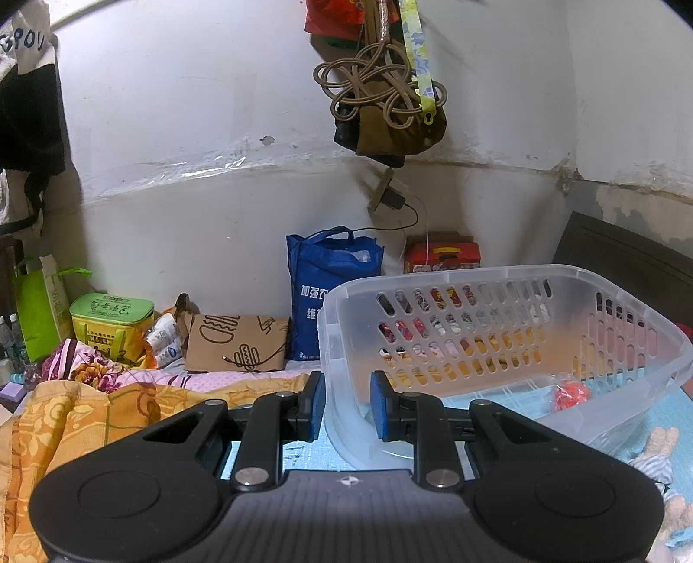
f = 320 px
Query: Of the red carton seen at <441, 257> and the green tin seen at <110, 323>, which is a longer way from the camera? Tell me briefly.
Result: Farther: the red carton
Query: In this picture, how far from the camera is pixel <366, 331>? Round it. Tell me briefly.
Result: Roughly 27 centimetres from the viewpoint.
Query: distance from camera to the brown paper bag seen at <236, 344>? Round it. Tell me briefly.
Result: The camera is 95 centimetres from the brown paper bag seen at <236, 344>.
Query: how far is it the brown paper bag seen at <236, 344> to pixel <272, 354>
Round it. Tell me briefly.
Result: Estimated: 12 centimetres.
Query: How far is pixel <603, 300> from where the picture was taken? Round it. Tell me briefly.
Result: That's 23 centimetres.
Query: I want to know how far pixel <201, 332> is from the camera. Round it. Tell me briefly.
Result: Roughly 94 centimetres from the viewpoint.
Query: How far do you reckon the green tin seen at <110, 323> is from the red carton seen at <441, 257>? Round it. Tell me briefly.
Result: Close to 105 centimetres.
